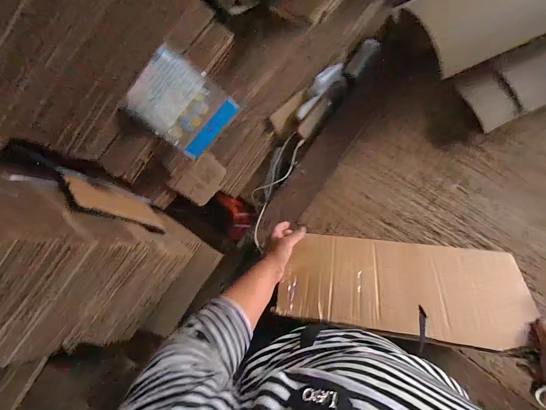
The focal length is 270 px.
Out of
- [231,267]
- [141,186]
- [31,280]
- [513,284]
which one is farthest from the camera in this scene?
[231,267]

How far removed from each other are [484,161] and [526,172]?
0.10 meters

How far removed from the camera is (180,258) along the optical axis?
2.058 feet

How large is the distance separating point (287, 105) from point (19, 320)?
26.02 inches

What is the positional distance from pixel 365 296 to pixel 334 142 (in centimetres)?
37.2

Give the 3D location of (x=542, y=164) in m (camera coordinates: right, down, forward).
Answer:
(0.616, -0.091, 0.609)

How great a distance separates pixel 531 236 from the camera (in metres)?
0.58

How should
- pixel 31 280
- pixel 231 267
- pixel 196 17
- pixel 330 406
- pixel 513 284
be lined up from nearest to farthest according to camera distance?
pixel 330 406
pixel 31 280
pixel 196 17
pixel 513 284
pixel 231 267

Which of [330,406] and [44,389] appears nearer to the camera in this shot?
[330,406]

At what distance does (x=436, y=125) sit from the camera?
62.9 centimetres

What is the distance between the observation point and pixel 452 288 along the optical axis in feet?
1.60

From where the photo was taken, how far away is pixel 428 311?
460 millimetres

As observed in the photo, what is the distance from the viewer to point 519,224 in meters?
0.59

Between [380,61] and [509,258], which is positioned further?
[380,61]

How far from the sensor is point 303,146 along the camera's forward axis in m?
0.68

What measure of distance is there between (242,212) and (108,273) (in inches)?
13.79

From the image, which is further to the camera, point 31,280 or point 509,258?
point 509,258

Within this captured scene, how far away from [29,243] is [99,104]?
0.22 metres

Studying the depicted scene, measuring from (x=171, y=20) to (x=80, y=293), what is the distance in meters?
0.49

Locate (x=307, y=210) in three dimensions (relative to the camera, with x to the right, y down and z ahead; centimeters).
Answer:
(8.5, 1.3, 66.1)

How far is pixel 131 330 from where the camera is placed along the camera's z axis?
25.39 inches

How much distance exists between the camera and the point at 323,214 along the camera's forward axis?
0.66 metres

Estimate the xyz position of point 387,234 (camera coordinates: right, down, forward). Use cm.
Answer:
(27.4, 7.1, 63.5)
